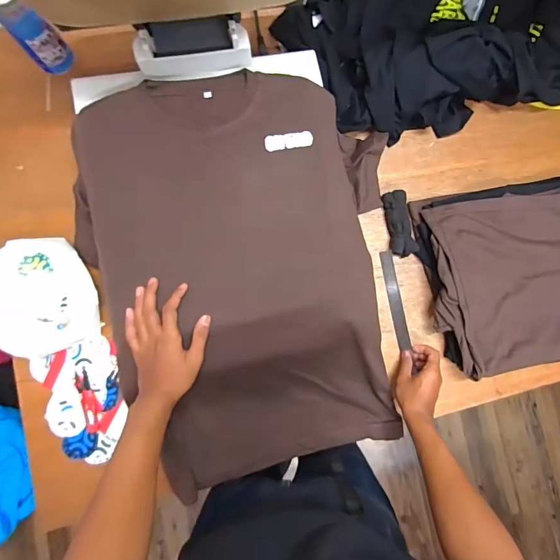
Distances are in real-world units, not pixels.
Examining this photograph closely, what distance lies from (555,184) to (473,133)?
19.7 cm

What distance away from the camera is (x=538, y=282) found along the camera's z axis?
70.0 centimetres

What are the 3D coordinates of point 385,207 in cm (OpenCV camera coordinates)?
(21.3, -14.5, 71.8)

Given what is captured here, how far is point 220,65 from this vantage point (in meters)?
0.647

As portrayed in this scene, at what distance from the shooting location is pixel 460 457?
1.466 meters

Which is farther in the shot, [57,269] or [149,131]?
[57,269]

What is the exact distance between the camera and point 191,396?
67.3cm

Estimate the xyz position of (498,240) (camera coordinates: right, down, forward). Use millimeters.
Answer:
(430, -77, 688)

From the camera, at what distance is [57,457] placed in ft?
2.278

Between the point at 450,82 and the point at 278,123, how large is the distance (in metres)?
0.327

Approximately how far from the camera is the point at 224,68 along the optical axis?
0.649 meters

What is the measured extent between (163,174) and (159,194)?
0.034 meters

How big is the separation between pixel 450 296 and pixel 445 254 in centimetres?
7.8

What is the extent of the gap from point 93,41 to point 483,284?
2.858 ft

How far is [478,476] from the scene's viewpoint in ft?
4.767

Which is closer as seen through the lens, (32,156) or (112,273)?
(112,273)

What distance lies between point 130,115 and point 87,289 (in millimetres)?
314

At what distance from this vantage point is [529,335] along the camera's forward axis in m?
0.689

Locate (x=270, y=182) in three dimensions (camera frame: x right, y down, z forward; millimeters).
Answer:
(-12, -168, 649)

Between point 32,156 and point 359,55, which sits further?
point 32,156

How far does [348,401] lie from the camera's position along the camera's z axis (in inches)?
26.84
